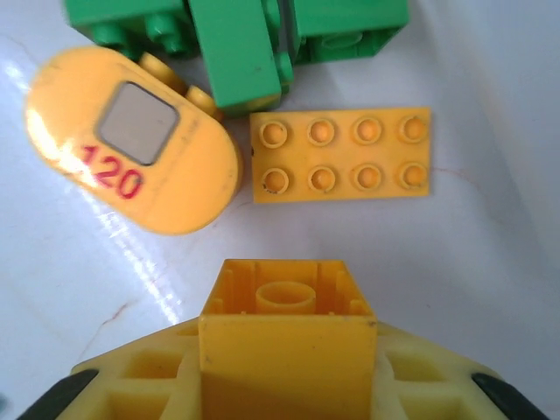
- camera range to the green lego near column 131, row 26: 3.9 inches.
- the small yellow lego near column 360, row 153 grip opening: 1.2 inches.
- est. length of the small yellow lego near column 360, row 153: 2.5 inches.
